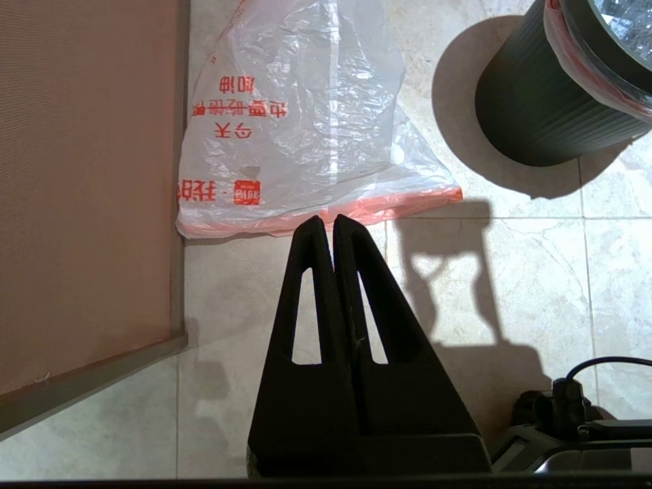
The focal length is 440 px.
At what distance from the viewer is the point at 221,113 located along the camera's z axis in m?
0.562

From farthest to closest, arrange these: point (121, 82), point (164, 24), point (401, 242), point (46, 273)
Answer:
point (401, 242)
point (164, 24)
point (121, 82)
point (46, 273)

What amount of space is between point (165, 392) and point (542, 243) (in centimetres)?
60.2

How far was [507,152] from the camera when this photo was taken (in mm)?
706

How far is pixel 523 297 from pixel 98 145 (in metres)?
0.609

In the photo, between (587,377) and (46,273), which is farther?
(587,377)

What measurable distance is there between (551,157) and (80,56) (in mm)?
616

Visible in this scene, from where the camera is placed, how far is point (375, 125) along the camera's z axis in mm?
599

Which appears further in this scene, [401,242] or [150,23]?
[401,242]

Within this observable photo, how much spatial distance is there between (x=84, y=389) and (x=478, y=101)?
0.652 metres

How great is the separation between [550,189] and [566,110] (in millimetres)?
200

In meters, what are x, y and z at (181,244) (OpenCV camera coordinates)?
(-0.205, 0.000, 0.613)

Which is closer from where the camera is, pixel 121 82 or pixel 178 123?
pixel 121 82

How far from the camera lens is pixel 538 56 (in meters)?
0.527

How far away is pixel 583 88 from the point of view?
476 millimetres

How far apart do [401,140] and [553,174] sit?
0.254 m

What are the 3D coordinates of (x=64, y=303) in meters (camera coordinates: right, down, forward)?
(-0.190, 0.042, 0.306)

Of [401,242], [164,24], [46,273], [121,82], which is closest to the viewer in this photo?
[46,273]

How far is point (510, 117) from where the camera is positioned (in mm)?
641

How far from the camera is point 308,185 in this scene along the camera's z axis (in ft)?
1.961

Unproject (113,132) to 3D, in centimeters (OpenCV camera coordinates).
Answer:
(-19.8, -10.4, 39.9)

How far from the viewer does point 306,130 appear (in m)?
0.578

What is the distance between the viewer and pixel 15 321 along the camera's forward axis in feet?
0.819
